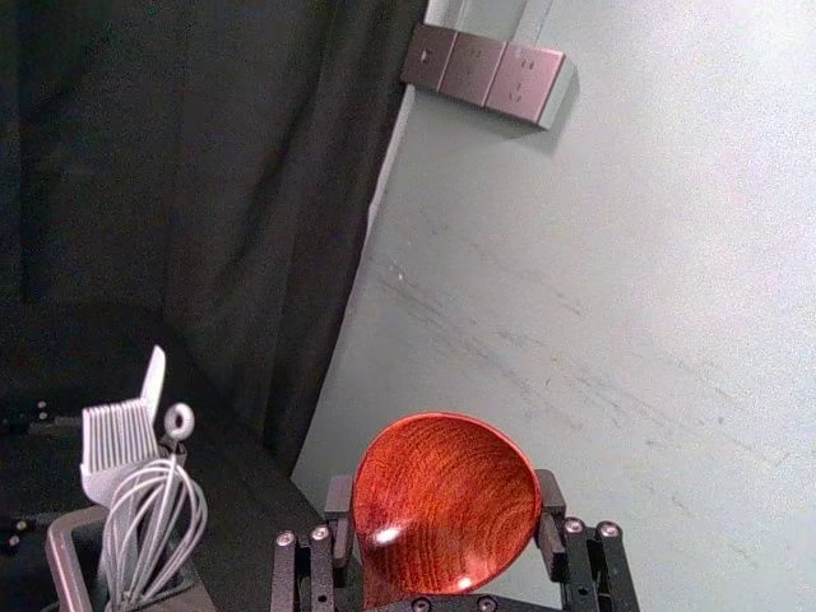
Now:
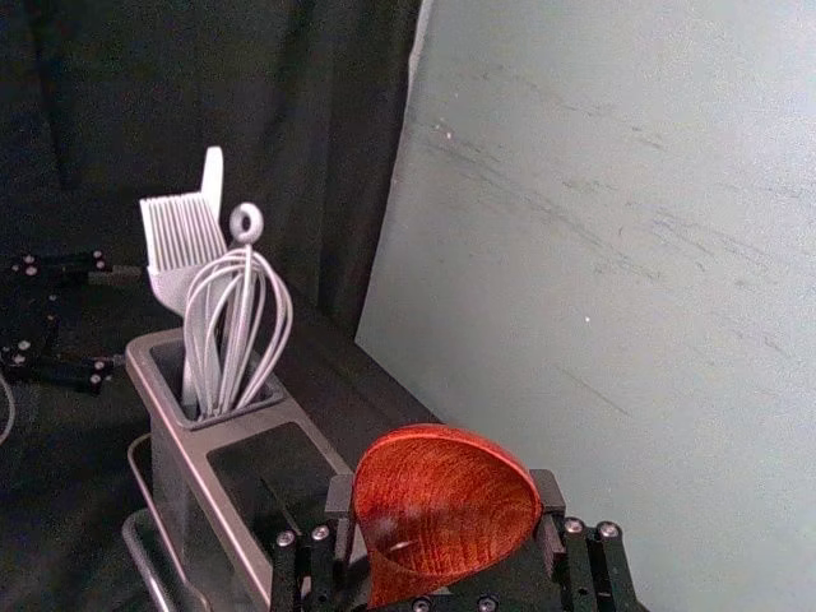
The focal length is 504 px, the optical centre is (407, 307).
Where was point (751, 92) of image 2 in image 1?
[651, 279]
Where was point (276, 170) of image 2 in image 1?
[236, 293]
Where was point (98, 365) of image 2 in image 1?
[20, 525]
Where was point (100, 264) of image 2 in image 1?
[42, 415]
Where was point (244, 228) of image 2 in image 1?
[177, 425]
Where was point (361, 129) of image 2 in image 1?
[321, 263]
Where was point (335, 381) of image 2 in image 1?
[264, 523]
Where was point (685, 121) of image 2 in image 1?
[600, 295]
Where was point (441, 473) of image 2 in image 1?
moved
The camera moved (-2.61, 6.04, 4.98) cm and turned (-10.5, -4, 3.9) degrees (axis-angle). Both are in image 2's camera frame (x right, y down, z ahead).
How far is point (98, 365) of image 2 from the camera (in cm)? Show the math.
Match in image 1: (20, 525)
Lens distortion: small
Corrected for the turn = (20, 525) rotated by (10.5, 4, -3.9) degrees = (105, 437)
Disparity in y = 437 - 365 = 72 px
Pixels from centre = 437 - 307 = 130 px
Depth = (focal length * move down - pixels from centre * move ahead) / disparity = (504 * 6.04 - 130 * 4.98) / 72 = (3044.16 - 647.4) / 72 = 2396.76 / 72 = 33.3 cm
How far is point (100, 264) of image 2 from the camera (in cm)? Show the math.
Match in image 1: (42, 415)
Lens distortion: small
Corrected for the turn = (42, 415) rotated by (10.5, 4, -3.9) degrees = (106, 340)
Disparity in y = 340 - 264 = 76 px
Pixels from centre = 340 - 307 = 33 px
Depth = (focal length * move down - pixels from centre * move ahead) / disparity = (504 * 6.04 - 33 * 4.98) / 76 = (3044.16 - 164.34) / 76 = 2879.82 / 76 = 37.9 cm
